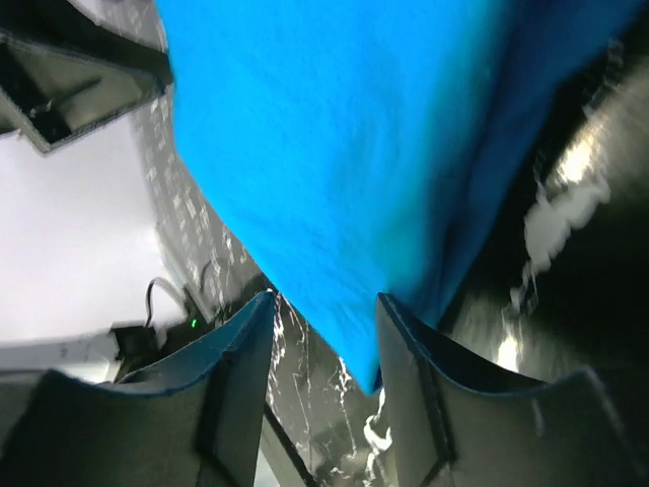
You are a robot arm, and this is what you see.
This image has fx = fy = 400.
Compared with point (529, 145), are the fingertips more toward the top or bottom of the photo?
bottom
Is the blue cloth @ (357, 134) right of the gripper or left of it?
right
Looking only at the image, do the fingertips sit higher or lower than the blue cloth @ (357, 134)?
lower
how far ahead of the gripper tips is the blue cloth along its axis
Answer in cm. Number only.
2.8
